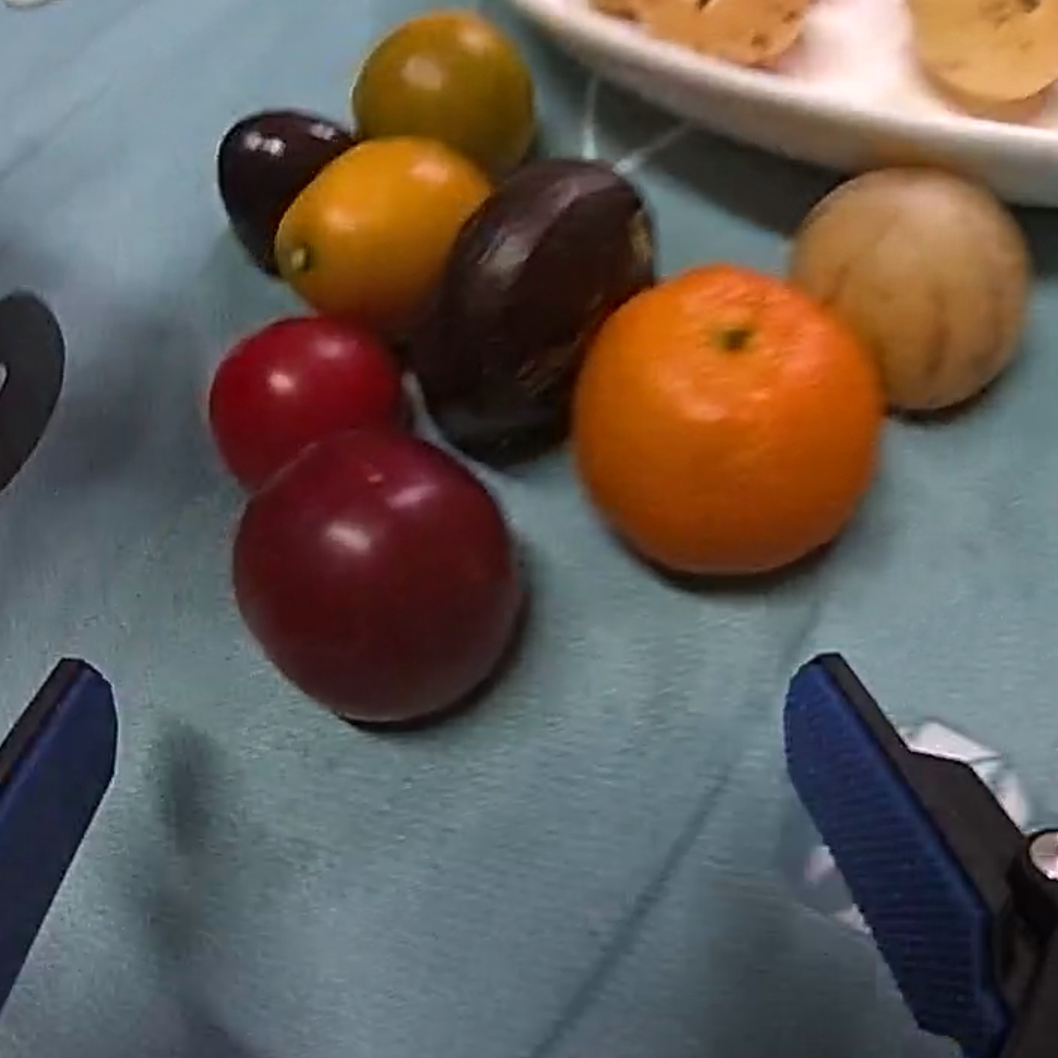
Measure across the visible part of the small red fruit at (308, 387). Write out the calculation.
Actual span ≈ 3.1 cm
Opposite edges: (210, 429), (391, 352)
Span in the image = √((391 − 210)² + (429 − 352)²) = 197 px
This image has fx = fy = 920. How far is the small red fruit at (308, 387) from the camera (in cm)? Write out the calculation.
Distance = focal length × actual span ÷ span in the image = 920 × 3.1 ÷ 197 = 14.5 cm
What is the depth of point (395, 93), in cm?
17.7
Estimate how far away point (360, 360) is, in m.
0.145
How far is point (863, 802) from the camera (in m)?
0.085
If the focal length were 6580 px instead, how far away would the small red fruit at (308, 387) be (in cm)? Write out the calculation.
Distance = focal length × actual span ÷ span in the image = 6580 × 3.1 ÷ 197 = 103.5 cm
